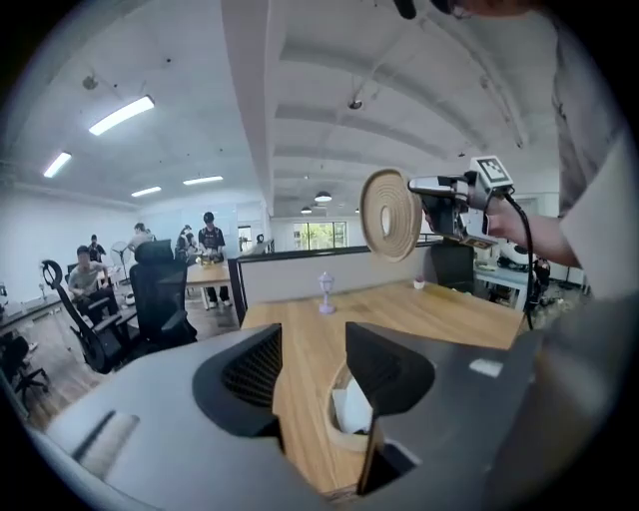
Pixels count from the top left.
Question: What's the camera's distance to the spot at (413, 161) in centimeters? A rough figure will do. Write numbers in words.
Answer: Four hundred forty-two centimetres.

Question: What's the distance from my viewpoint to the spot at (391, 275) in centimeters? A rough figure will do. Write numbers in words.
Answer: One hundred three centimetres.

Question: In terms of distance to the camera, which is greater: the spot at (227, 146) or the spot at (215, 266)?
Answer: The spot at (227, 146).

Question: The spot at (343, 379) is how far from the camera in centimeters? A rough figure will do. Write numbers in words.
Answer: Twenty-seven centimetres.

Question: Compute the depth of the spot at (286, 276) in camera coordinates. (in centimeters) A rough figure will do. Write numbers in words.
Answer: Eighty-four centimetres.

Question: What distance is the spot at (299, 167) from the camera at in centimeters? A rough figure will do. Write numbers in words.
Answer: Four hundred ninety-eight centimetres.

